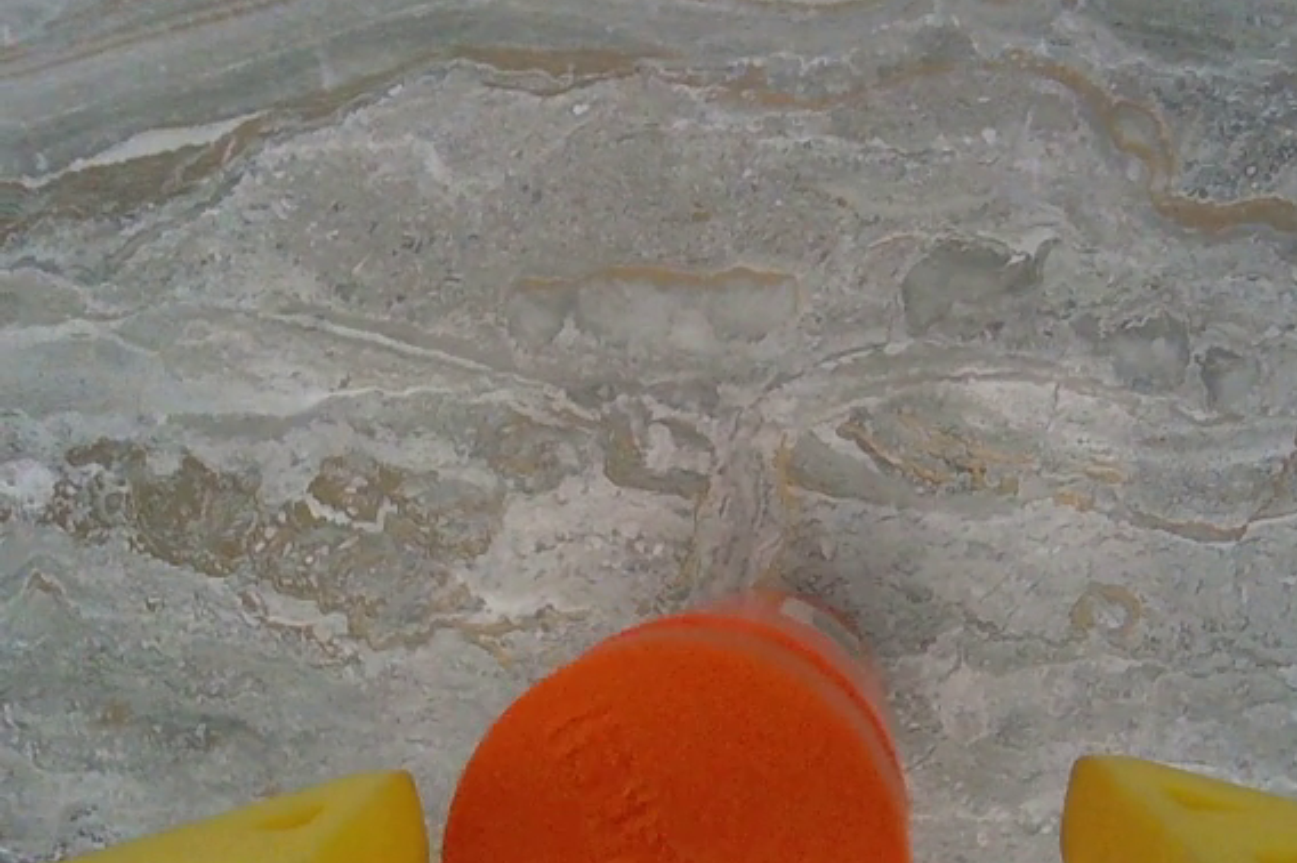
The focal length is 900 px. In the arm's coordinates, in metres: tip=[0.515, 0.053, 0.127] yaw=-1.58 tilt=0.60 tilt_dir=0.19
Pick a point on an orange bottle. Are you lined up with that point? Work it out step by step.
Orange bottle: at (674, 834)
Where the gripper would land, going straight down: (743, 806)
Gap right in the image ~ -0.007 m
Gap up in the image ~ -0.002 m
Image right, in the arm's axes = (cos(yaw), sin(yaw)) = (cos(-1.58), sin(-1.58)) = (-0.009, -1.000)
Image up, in the arm's axes = (-sin(yaw), cos(yaw)) = (1.000, -0.009)
Move = gap right * image right + gap up * image up = -0.007 * (-0.009, -1.000) + (-0.002) * (1.000, -0.009) = (-0.002, 0.007) m
New position = tip + move = (0.515, 0.053) + (-0.002, 0.007) = (0.513, 0.060) m
Distance to move = sqrt((-0.002)**2 + 0.007**2) = 0.007 m
Lined up (within 0.02 m)? 0.007 < 0.02, so yes
